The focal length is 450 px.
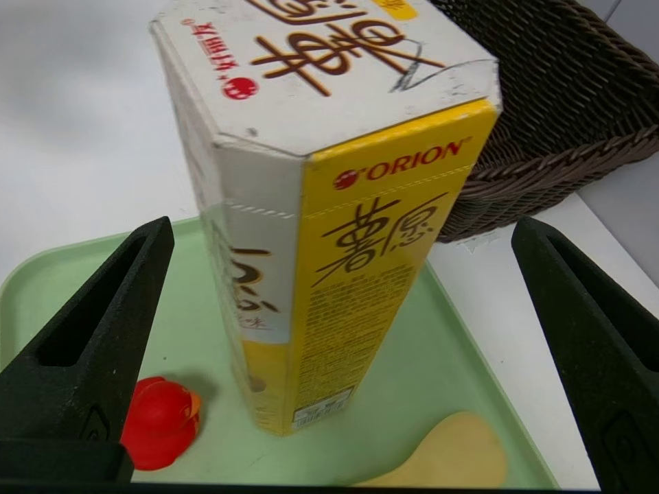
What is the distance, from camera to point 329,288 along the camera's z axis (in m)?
0.11

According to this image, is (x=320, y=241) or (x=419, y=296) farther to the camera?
(x=419, y=296)

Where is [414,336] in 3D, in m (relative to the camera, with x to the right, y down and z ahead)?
(0.054, 0.057, 0.288)

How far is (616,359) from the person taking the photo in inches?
3.13

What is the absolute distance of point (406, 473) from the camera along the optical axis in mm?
231

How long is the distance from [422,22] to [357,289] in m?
0.07

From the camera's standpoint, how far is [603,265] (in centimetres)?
34.6

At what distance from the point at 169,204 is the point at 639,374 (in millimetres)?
305

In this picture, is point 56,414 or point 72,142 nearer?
point 56,414

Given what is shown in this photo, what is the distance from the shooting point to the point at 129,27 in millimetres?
441

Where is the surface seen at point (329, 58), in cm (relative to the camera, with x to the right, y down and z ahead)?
(0.0, -3.6, 8.6)

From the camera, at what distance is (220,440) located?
23.7cm

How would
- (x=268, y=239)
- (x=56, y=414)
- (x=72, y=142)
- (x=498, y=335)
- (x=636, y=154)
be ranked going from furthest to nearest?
(x=72, y=142)
(x=498, y=335)
(x=636, y=154)
(x=268, y=239)
(x=56, y=414)

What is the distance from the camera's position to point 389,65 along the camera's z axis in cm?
8.6

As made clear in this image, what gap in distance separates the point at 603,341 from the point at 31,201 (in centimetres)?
35.2

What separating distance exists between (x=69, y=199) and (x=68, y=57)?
17.7 centimetres

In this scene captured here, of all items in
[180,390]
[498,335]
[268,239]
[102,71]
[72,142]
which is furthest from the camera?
[102,71]

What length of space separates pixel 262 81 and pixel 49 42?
453 millimetres

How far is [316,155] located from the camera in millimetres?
73

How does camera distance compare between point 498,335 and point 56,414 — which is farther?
point 498,335

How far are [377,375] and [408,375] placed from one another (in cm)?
1.9

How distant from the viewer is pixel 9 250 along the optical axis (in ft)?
0.93

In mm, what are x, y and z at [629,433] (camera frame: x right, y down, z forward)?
(49, 31, 76)
